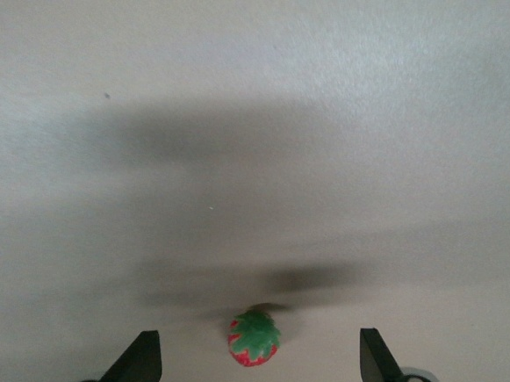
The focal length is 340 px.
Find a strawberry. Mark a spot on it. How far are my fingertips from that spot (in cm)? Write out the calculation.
Where the fingertips would meet: at (260, 335), depth ≈ 16.4 cm
Strawberry: at (255, 334), depth ≈ 19.3 cm
Forward = object depth − fingertip depth = 19.3 − 16.4 = 2.9 cm
Right of the fingertips ≈ -0.5 cm
Down from the fingertips ≈ 1.0 cm
Straight-line distance = √(forward² + right² + down²) = √(2.9² + (-0.5)² + 1.0²) = 3.1 cm
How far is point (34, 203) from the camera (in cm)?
19.0
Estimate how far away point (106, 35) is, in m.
0.164
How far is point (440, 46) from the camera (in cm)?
16.5
